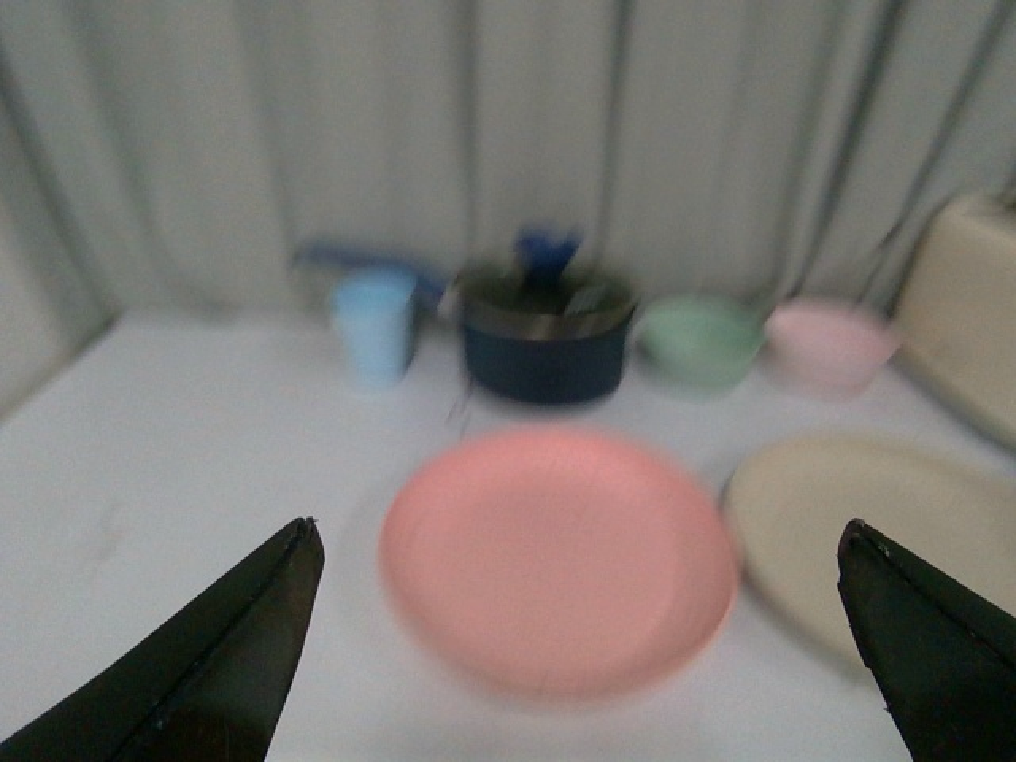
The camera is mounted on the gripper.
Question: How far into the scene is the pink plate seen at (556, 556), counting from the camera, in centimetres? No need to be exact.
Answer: 43 cm

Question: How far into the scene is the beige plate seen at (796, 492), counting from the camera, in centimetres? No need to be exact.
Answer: 48 cm

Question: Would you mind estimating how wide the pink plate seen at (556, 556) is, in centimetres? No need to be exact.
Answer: 22 cm

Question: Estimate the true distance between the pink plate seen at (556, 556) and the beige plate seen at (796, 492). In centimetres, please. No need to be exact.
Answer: 19 cm

